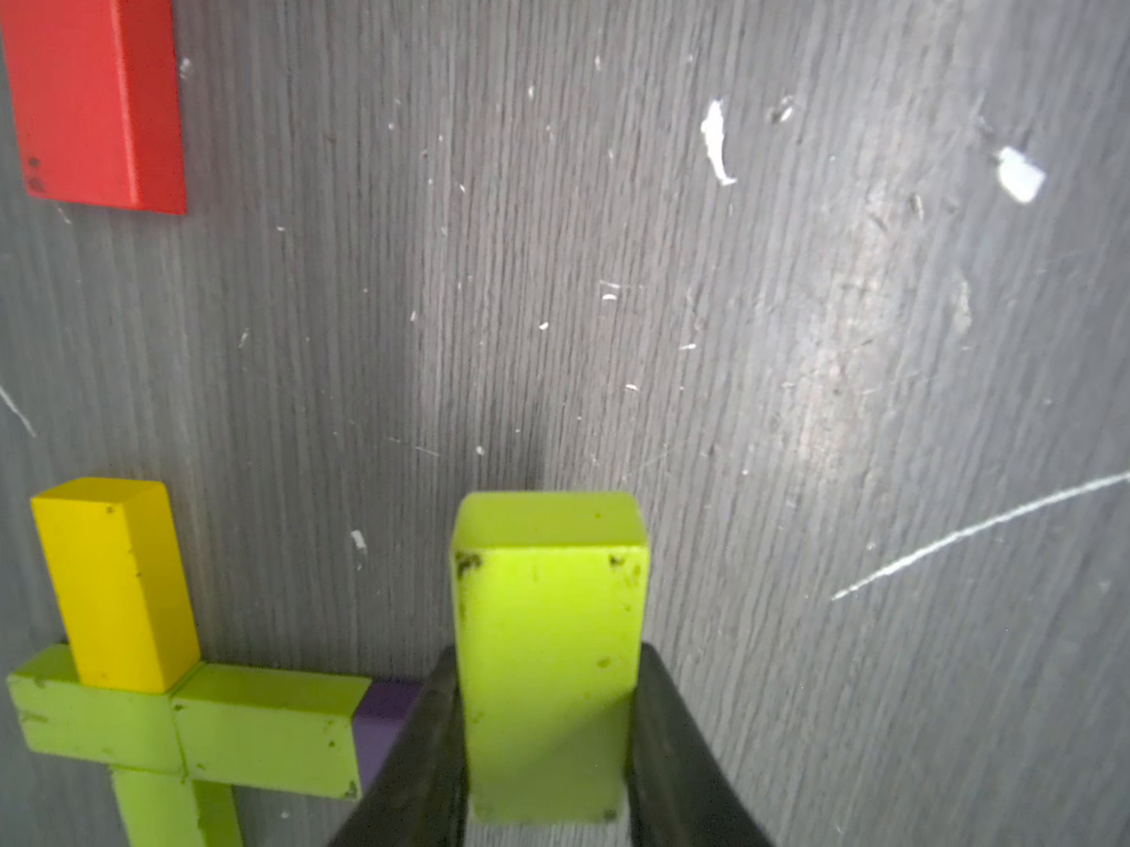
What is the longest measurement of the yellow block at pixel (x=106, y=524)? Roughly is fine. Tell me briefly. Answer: Looks like 0.06 metres.
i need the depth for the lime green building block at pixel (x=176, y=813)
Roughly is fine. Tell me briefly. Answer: 0.16 metres.
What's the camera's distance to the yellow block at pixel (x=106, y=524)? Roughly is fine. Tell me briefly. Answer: The camera is 0.13 metres from the yellow block at pixel (x=106, y=524).
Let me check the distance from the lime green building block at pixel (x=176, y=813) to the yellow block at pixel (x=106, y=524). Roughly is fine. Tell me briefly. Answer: 0.10 metres
